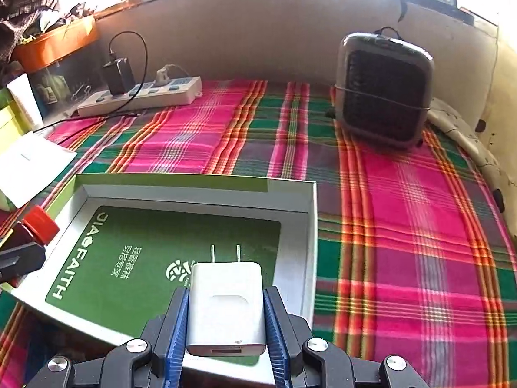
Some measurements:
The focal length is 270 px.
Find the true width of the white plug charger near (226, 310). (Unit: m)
0.031 metres
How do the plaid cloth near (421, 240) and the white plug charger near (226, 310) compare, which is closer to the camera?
Should be the white plug charger.
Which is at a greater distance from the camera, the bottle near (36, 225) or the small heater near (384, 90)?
Probably the small heater.
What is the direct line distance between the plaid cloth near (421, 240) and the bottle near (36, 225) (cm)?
roughly 30.4 centimetres
